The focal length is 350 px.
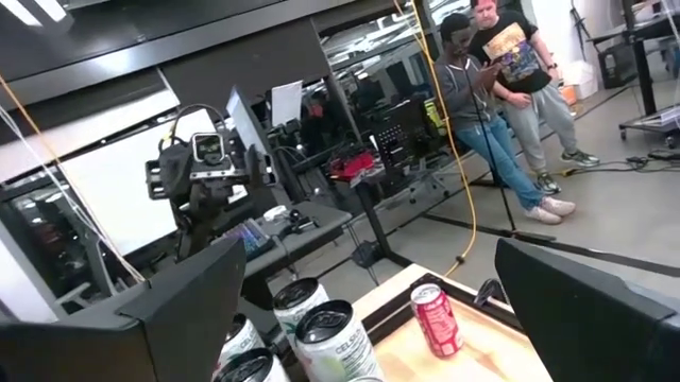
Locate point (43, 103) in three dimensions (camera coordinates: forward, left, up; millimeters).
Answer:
(2851, 2542, 736)

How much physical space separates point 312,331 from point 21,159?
3.675 meters

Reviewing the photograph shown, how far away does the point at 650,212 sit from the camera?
2.137 meters

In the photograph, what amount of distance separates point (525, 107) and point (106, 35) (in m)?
3.577

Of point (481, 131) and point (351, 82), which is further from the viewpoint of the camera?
point (351, 82)

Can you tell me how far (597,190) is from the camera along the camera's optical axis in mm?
2624

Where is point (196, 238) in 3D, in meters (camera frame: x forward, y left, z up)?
(0.618, 0.271, -0.085)

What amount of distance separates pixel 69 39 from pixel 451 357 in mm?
3800

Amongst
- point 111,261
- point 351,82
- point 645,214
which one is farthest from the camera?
point 351,82

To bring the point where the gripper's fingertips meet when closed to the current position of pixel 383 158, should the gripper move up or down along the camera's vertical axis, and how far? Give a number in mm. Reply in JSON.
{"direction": "up", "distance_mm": 261}

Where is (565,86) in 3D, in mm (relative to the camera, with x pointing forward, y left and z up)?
(4879, -3131, 1500)

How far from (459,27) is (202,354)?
2644mm

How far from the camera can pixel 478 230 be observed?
2791 millimetres

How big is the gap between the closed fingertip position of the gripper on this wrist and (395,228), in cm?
342.0

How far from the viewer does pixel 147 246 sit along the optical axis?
3.073 meters

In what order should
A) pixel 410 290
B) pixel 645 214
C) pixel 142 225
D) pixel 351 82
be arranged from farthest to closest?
pixel 351 82, pixel 142 225, pixel 645 214, pixel 410 290

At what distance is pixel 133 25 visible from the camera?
3116 mm

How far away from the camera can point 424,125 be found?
264.9 centimetres

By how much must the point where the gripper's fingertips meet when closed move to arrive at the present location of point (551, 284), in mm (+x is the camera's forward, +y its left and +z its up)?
(-27, -39, -4)

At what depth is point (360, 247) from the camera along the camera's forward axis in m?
3.150

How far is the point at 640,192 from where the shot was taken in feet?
7.768

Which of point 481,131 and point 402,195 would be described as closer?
point 481,131

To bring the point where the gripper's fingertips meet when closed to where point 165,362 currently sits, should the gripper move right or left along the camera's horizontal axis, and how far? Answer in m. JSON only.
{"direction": "left", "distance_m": 0.046}

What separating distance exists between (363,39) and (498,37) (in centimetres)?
192.8

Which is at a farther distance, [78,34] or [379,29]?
[379,29]

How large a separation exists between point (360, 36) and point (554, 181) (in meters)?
2.574

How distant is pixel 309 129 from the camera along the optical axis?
374.8 centimetres
